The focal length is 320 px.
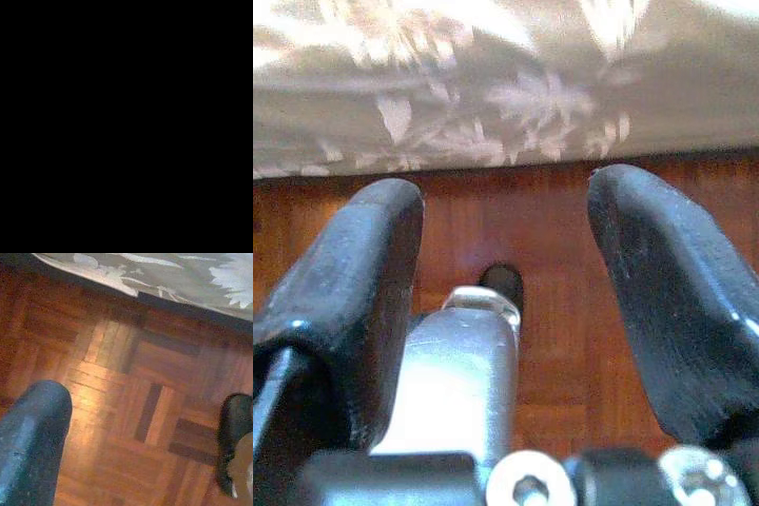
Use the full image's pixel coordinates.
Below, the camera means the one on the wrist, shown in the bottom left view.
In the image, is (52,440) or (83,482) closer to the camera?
(52,440)

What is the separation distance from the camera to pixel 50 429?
7.7 centimetres

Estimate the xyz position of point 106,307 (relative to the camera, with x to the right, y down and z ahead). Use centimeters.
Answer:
(-4.3, -15.0, 66.1)

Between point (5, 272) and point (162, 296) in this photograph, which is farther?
point (5, 272)

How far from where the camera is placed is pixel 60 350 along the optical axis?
67.8 centimetres

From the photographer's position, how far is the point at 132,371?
661mm

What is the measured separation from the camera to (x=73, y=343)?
674 mm

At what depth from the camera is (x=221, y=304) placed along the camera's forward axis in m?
0.416

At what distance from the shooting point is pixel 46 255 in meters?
0.440

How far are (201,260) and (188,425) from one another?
15.54 inches

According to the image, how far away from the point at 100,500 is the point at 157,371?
0.300 metres

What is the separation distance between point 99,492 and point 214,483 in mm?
244

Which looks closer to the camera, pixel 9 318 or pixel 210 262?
pixel 210 262

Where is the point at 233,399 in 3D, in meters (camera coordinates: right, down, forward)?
(0.210, 0.039, 0.616)

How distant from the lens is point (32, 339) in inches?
26.96

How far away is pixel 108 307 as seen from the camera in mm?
661

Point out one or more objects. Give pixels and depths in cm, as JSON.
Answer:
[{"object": "parquet floor", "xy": [121, 453], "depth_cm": 66.9}]
